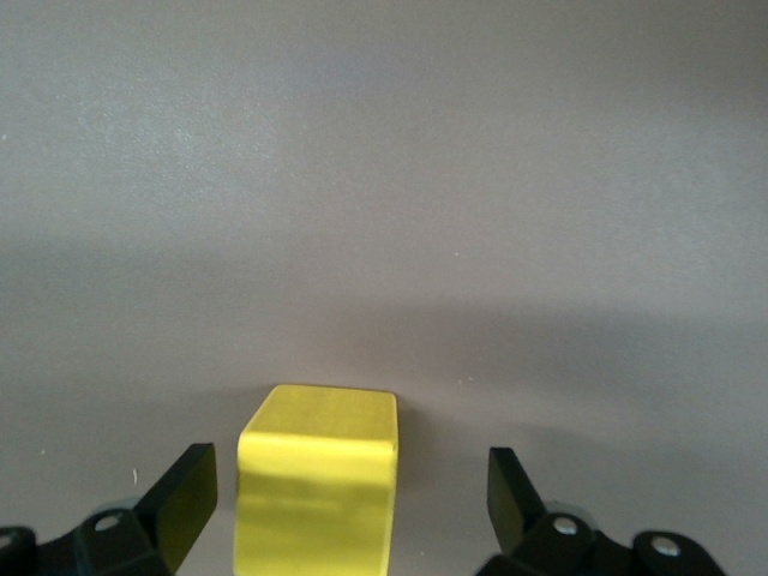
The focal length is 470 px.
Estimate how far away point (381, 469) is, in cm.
14.1
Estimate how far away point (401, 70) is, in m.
0.175
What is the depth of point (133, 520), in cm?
10.8
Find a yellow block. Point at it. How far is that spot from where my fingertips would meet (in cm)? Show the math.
Where the fingertips would meet: at (356, 458), depth ≈ 16.4 cm
Yellow block: at (318, 444), depth ≈ 14.3 cm
Forward = object depth - fingertip depth = 14.3 - 16.4 = -2.1 cm
Right of the fingertips ≈ -1.0 cm
Down from the fingertips ≈ -1.2 cm
Distance = √(forward² + right² + down²) = √((-2.1)² + (-1.0)² + (-1.2)²) = 2.6 cm
